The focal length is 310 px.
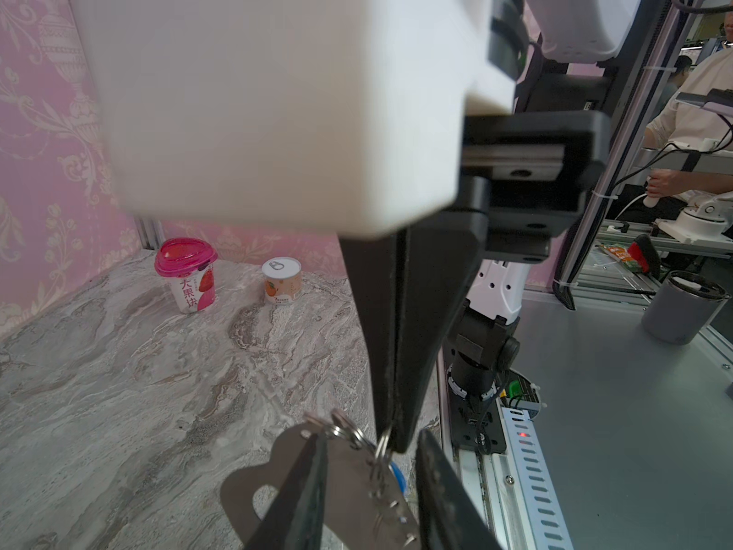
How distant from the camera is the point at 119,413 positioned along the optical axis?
0.42 meters

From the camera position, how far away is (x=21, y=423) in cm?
40.0

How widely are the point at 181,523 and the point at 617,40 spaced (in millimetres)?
582

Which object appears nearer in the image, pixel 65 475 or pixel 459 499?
pixel 459 499

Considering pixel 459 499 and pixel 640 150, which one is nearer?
pixel 459 499

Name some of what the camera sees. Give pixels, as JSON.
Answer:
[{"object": "grey plate", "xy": [349, 480]}]

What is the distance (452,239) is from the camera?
85 millimetres

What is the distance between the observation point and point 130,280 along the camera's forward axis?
0.66 metres

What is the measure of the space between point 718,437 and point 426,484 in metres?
0.63

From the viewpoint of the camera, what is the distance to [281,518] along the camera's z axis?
65 mm

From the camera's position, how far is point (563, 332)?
60.3 centimetres

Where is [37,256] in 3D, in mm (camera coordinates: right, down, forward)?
(-600, -32, 570)

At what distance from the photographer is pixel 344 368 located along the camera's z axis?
0.50 meters

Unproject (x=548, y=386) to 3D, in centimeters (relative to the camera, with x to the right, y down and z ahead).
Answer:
(29.1, 16.7, 49.3)

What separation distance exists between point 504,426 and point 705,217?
42.70 inches

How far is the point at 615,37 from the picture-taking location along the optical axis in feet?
0.79

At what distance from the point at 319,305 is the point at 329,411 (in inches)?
8.96

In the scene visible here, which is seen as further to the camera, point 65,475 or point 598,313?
point 598,313
